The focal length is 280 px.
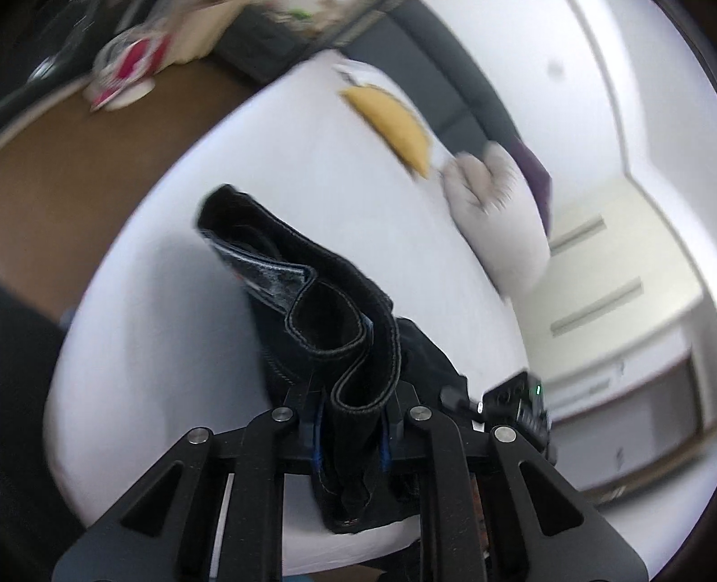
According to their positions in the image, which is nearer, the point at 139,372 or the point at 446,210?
the point at 139,372

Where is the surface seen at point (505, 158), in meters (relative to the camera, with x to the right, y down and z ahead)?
(0.792, -0.707, 1.217)

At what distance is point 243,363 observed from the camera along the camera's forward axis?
22.2cm

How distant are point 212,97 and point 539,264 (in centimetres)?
194.6

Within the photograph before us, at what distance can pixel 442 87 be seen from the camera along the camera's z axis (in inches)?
56.69

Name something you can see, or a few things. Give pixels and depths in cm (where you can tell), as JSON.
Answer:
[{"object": "white table", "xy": [314, 156], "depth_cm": 46.7}, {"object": "black jeans", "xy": [314, 314]}]

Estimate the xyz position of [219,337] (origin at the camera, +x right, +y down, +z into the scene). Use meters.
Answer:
(-0.119, 0.040, 0.215)

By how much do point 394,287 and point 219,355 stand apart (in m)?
0.331

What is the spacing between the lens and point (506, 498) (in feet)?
0.142

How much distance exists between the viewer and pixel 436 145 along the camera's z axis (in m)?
1.539

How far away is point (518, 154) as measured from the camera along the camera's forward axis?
1.218 meters

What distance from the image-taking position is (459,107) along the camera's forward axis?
61.11 inches

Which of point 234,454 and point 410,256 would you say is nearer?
point 234,454

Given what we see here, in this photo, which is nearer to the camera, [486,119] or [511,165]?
[511,165]

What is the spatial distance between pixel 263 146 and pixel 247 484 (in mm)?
434

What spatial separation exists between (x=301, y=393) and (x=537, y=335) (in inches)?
98.18

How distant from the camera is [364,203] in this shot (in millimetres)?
536

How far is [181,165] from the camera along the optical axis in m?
0.248
